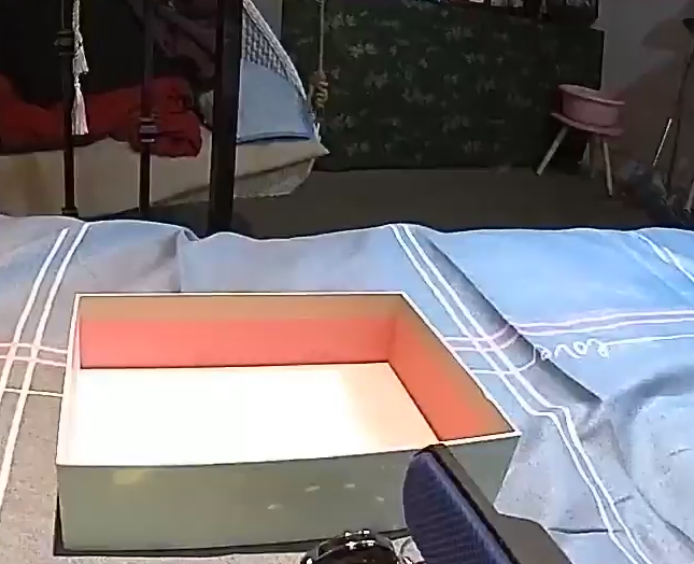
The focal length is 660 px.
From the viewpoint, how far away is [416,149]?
9.105 ft

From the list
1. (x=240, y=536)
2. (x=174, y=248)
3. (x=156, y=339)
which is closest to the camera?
(x=240, y=536)

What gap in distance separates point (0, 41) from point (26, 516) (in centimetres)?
140.7

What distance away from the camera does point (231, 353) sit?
0.387 m

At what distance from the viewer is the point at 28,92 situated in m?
1.281

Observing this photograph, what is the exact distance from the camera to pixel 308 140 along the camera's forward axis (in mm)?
1568

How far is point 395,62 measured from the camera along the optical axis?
102.06 inches

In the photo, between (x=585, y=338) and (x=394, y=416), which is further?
(x=585, y=338)

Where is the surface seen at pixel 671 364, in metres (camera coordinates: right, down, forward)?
(0.238, 0.057, 0.431)

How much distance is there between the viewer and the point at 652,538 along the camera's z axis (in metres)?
0.299

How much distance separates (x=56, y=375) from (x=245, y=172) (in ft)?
3.896

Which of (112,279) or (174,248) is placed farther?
(174,248)

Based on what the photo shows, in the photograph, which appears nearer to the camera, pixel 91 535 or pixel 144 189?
pixel 91 535

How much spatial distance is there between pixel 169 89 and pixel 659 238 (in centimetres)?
114.9

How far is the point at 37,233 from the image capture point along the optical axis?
1.613 ft

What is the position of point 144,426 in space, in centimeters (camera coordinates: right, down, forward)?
(-10.2, 7.5, 32.3)

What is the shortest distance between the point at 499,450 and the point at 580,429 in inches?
4.14

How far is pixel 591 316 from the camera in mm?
506

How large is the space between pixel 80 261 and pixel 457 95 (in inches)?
100.67

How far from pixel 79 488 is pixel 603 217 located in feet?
8.868

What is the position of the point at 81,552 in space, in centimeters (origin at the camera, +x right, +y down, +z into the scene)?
(-10.2, 11.2, 23.7)

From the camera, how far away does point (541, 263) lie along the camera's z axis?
1.963 feet

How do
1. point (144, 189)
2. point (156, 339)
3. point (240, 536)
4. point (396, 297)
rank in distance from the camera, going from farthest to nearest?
1. point (144, 189)
2. point (396, 297)
3. point (156, 339)
4. point (240, 536)
